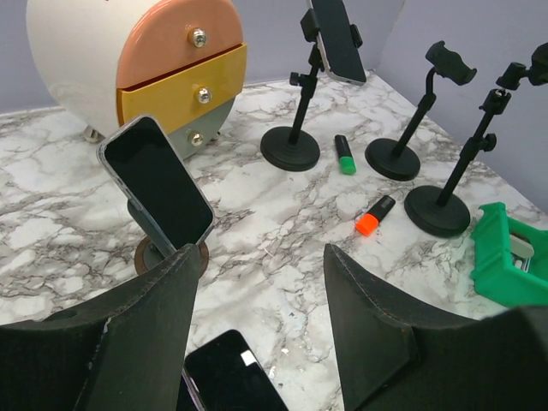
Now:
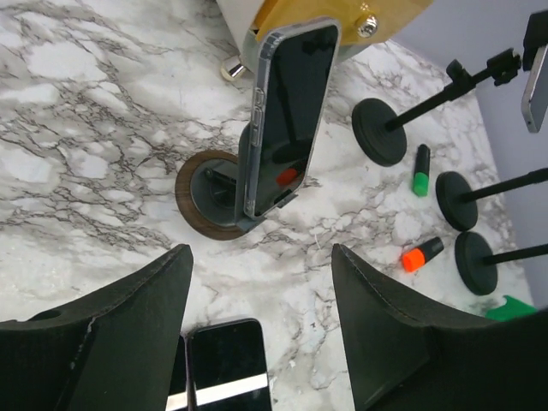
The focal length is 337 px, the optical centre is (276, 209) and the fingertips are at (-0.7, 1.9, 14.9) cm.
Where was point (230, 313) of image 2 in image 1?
[213, 335]
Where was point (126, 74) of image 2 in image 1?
[74, 217]
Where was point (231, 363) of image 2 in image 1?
[225, 369]
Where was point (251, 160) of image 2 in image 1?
[149, 221]
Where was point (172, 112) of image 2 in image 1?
[115, 223]
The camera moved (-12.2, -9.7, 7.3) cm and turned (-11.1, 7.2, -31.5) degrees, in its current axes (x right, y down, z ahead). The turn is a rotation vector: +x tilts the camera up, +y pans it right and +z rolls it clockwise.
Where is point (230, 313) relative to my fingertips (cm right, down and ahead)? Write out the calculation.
Same point in image 1: (213, 335)
Lens distortion: small
With the camera's turn undone = (213, 335) rotated by (11.1, -7.2, 31.5) degrees = (133, 210)
Disparity in y = 210 - 313 = -103 px
Pixels from centre = 210 - 209 = 1 px
Depth = (focal length * move down - pixels from centre * move ahead) / disparity = (337 * (-9.7) - 1 * 7.3) / (-103) = (-3268.9 - 7.3) / (-103) = -3276.2 / (-103) = 31.8 cm
Right of the camera = (x - centre x) * depth / focal length = (230 - 276) * 31.8 / 337 = -4.3 cm
Down from the camera = (y - centre y) * depth / focal length = (313 - 209) * 31.8 / 337 = 9.8 cm
From the fingertips = (right, down, depth) - fingertips = (-4.3, 9.8, 31.8) - (-0.7, 1.9, 14.9) = (-3.6, 7.9, 16.9) cm
Between the fingers? no
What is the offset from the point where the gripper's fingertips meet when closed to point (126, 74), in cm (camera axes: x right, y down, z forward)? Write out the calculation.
Same point in image 1: (74, 217)
Lens distortion: small
With the camera's turn undone = (74, 217) rotated by (11.1, -7.2, 31.5) degrees = (50, 17)
Disparity in x = 50 - 126 = -76 px
Pixels from centre = 50 - 276 = -226 px
Depth = (focal length * move right - pixels from centre * move ahead) / disparity = (337 * (-12.2) - (-226) * 7.3) / (-76) = (-4111.4 - (-1649.8)) / (-76) = -2461.6 / (-76) = 32.4 cm
Right of the camera ~ -14.7 cm
Down from the camera ~ -13.2 cm
From the fingertips = (right, down, depth) - fingertips = (-14.7, -13.2, 32.4) - (-0.7, 1.9, 14.9) = (-14.0, -15.1, 17.5) cm
Between the fingers? no
